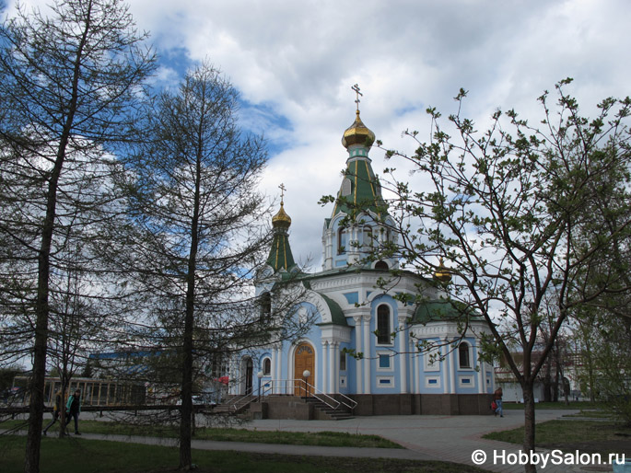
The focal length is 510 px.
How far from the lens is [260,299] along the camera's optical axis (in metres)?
9.16

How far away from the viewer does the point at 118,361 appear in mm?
8047

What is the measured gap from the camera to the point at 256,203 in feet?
30.8

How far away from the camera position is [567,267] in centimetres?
650

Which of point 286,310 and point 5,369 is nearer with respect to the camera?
point 5,369

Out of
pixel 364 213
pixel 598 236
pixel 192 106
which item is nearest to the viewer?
pixel 598 236

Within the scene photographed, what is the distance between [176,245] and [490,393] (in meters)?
22.8

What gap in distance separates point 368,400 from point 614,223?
20.1 metres

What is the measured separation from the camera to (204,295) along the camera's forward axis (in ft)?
29.0

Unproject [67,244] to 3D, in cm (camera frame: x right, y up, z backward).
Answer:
(-388, -12, -793)

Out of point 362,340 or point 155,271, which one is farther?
point 362,340

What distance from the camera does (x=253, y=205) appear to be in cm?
934

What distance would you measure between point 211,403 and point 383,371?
18.2m

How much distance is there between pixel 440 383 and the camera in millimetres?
25906

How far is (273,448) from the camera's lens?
38.5 ft

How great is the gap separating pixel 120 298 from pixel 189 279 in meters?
1.15

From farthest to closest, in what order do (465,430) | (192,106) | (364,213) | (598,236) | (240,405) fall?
1. (240,405)
2. (465,430)
3. (192,106)
4. (364,213)
5. (598,236)

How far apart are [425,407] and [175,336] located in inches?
798

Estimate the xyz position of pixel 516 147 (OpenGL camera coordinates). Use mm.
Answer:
(2951, 1306, -7430)

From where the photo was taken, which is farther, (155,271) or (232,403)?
(232,403)

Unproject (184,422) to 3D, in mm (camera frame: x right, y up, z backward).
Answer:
(-2235, -3188, -8641)

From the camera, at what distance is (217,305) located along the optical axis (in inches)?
352

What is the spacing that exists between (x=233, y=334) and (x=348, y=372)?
18.7m
